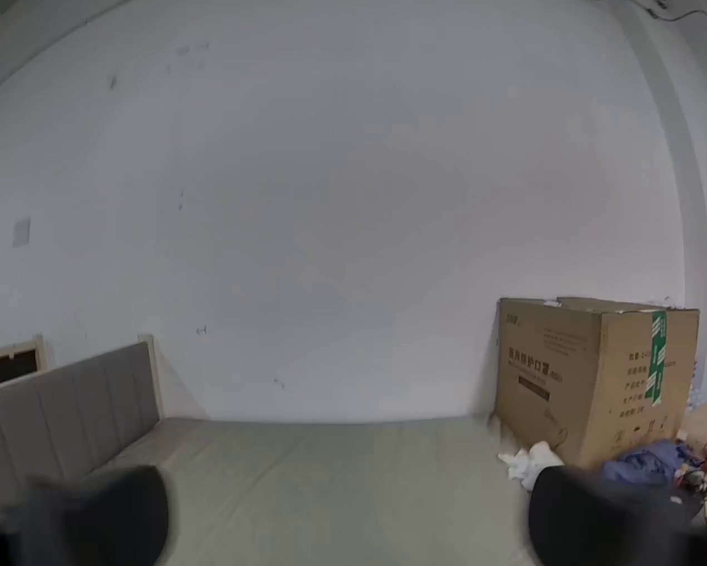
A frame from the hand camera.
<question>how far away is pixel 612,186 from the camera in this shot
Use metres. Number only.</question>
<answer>1.22</answer>
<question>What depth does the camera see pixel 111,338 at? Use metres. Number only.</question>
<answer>1.22</answer>
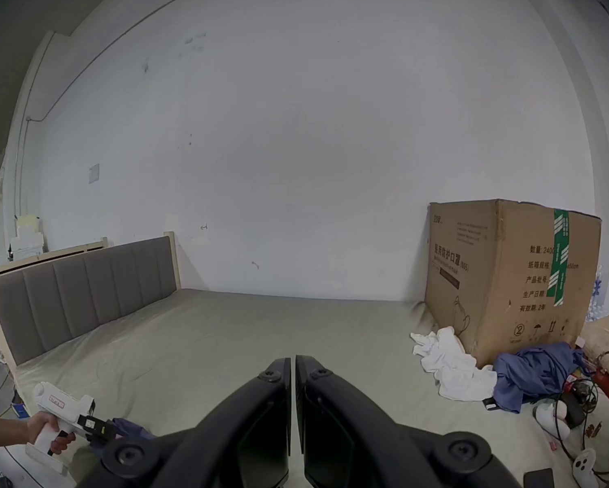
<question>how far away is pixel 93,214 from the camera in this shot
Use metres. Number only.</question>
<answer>1.59</answer>
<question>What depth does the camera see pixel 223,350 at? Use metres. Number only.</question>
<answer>0.70</answer>
